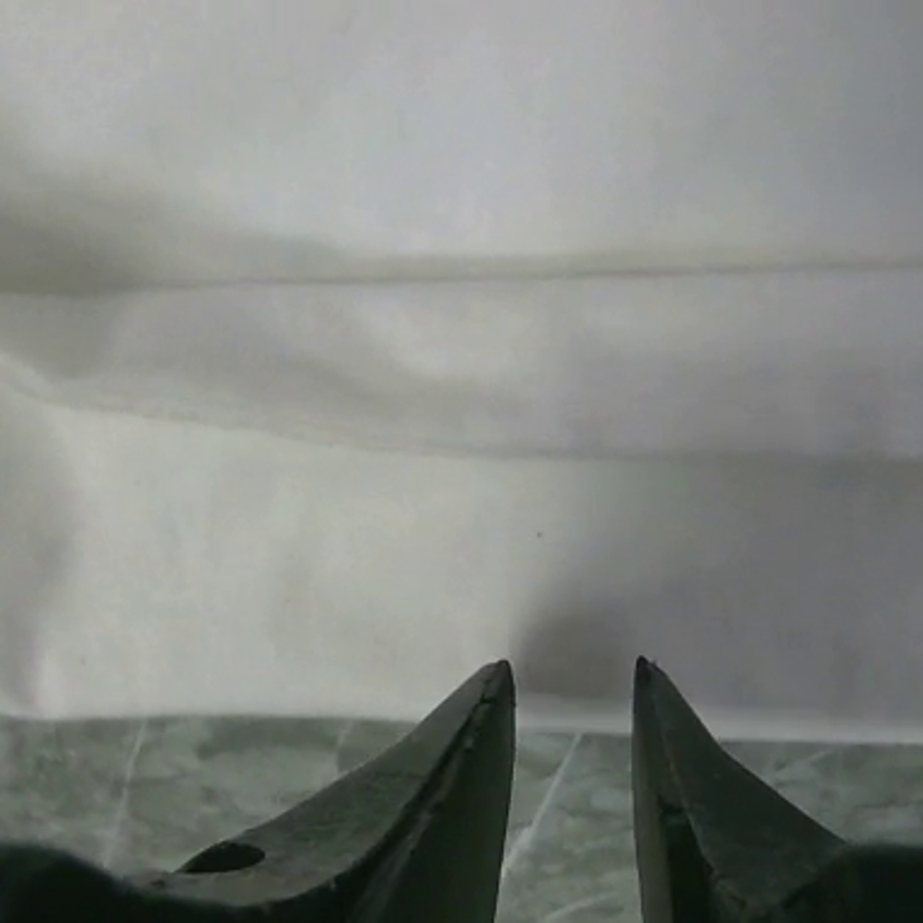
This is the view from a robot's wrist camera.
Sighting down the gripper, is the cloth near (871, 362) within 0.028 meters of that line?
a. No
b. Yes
a.
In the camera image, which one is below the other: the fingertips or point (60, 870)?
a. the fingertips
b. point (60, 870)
b.
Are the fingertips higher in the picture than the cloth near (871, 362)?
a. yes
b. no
b.
